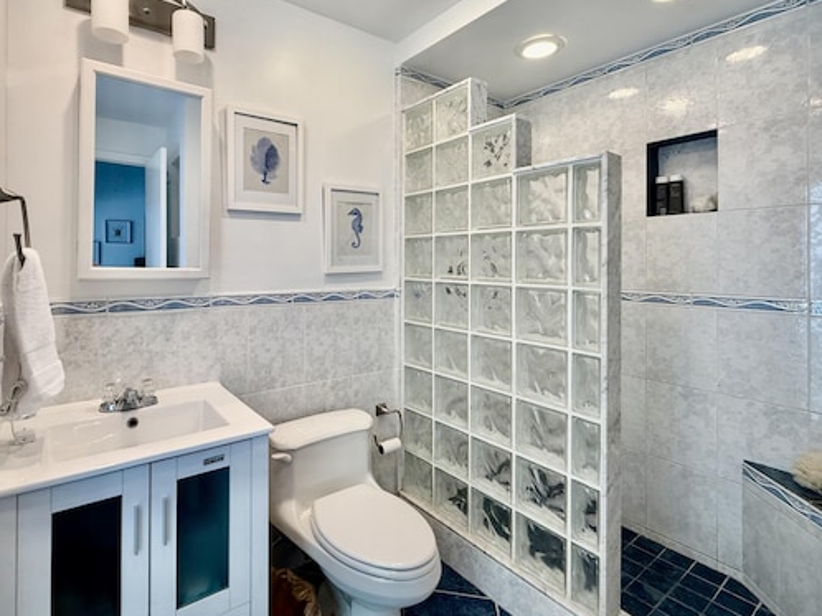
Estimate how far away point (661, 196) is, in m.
1.94
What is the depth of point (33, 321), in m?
0.96
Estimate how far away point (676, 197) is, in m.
1.89
